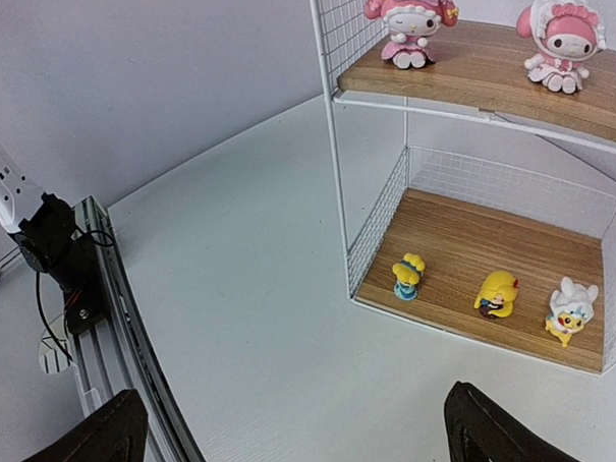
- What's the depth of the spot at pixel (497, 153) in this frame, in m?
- 0.517 m
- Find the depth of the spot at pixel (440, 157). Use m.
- 0.527 m
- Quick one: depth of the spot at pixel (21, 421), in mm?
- 306 mm
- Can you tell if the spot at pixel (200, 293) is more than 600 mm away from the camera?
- no
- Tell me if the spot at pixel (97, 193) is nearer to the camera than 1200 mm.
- yes
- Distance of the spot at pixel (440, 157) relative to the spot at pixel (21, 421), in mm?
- 731 mm
